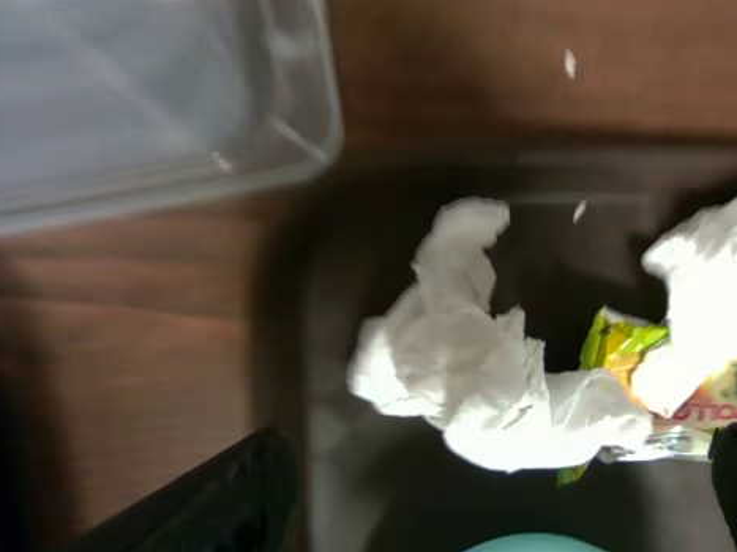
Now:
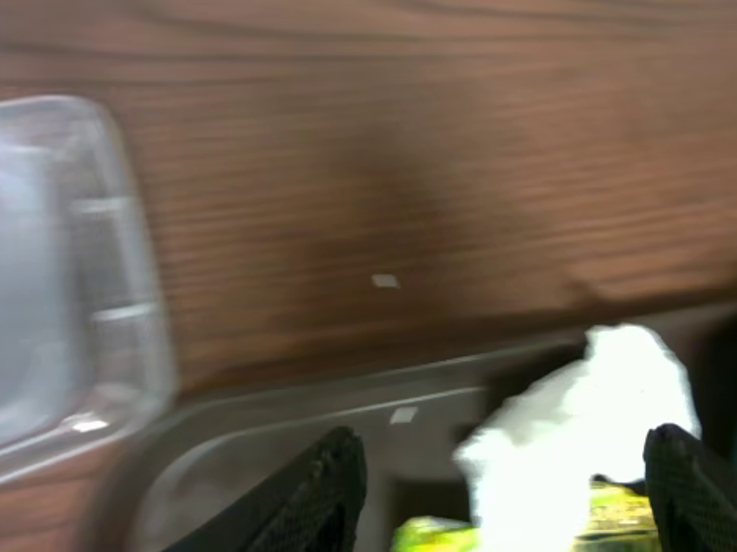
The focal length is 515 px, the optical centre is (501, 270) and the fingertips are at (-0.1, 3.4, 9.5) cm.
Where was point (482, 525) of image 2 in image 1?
[670, 328]
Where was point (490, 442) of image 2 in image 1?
[682, 249]
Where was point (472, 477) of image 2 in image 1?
[667, 279]
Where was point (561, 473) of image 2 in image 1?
out of view
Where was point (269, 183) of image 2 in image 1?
out of view
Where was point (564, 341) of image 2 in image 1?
out of view
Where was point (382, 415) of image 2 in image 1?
[562, 206]
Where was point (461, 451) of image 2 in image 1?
[647, 254]
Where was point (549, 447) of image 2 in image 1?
out of view
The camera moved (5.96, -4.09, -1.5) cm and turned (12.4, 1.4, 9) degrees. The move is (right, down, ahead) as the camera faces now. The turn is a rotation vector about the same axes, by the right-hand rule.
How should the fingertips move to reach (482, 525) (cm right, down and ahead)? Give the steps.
In image 1: (670, 328)
Lens distortion: small
With the camera's turn undone = (670, 328) rotated by (-12.4, -1.4, -9) degrees = (679, 416)
Disparity in x = 679 - 482 = 197 px
Pixels from centre = 679 - 501 = 178 px
Depth = (focal length × move right - pixels from centre × move ahead) / disparity = (515 × 5.96 - 178 × (-1.5)) / 197 = (3069.4 - (-267)) / 197 = 3336.4 / 197 = 16.9 cm
Right of the camera = (x - centre x) × depth / focal length = (482 - 501) × 16.9 / 515 = -0.6 cm
Down from the camera = (y - centre y) × depth / focal length = (525 - 270) × 16.9 / 515 = 8.4 cm
From the fingertips = (right, down, depth) - fingertips = (-0.6, 8.4, 16.9) - (-0.1, 3.4, 9.5) = (-0.5, 5.0, 7.4) cm
If I closed now, would that point be between the fingertips? no
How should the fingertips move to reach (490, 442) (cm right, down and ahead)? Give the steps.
In image 1: (682, 249)
Lens distortion: small
With the camera's turn undone = (682, 249) rotated by (-12.4, -1.4, -9) degrees = (673, 333)
Disparity in x = 673 - 490 = 183 px
Pixels from centre = 673 - 501 = 172 px
Depth = (focal length × move right - pixels from centre × move ahead) / disparity = (515 × 5.96 - 172 × (-1.5)) / 183 = (3069.4 - (-258)) / 183 = 3327.4 / 183 = 18.2 cm
Right of the camera = (x - centre x) × depth / focal length = (490 - 501) × 18.2 / 515 = -0.4 cm
Down from the camera = (y - centre y) × depth / focal length = (442 - 270) × 18.2 / 515 = 6.1 cm
From the fingertips = (right, down, depth) - fingertips = (-0.4, 6.1, 18.2) - (-0.1, 3.4, 9.5) = (-0.3, 2.7, 8.7) cm
If I closed now, would that point be between the fingertips? no
